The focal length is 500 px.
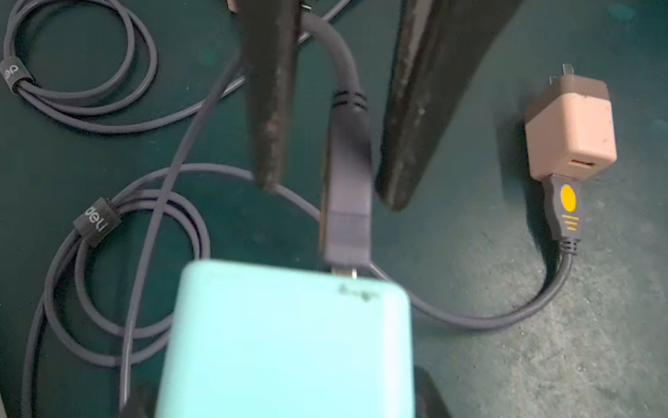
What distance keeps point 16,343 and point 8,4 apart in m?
0.243

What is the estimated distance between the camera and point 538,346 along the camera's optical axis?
0.919ft

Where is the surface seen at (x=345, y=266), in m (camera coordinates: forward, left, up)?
(0.096, -0.001, -0.009)

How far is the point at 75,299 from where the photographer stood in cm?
26.7

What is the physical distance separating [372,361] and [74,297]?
0.772 feet

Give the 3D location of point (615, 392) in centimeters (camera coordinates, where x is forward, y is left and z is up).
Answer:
(27.6, -12.8, -7.7)

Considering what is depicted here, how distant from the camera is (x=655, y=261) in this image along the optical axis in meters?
0.301

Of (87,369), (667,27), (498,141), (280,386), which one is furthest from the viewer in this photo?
(667,27)

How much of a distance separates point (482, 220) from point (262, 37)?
0.803 feet

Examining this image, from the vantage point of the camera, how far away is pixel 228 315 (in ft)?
0.281

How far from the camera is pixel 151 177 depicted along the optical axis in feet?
0.960

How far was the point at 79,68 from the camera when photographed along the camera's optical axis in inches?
12.61

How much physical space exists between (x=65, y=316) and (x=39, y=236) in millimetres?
49

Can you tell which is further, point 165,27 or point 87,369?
point 165,27

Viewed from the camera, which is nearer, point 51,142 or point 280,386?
point 280,386

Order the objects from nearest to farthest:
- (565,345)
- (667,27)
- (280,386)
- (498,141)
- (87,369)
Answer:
(280,386) → (87,369) → (565,345) → (498,141) → (667,27)

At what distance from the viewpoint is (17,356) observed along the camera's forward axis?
0.835 ft

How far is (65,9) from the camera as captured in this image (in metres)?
0.338

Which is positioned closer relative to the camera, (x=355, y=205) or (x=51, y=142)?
(x=355, y=205)

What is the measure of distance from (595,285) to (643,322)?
0.080ft

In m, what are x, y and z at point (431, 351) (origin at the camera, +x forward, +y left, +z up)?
(0.275, -0.045, -0.064)

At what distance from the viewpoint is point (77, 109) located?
0.304 metres

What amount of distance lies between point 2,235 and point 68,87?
10.2cm
